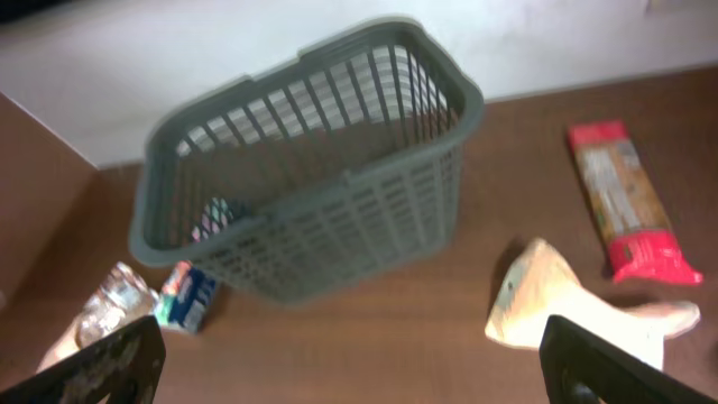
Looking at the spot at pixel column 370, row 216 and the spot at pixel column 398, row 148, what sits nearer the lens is the spot at pixel column 370, row 216.
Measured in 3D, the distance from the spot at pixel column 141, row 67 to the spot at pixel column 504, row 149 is 78 centimetres.
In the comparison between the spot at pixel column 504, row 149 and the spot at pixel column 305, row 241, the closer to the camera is the spot at pixel column 305, row 241.
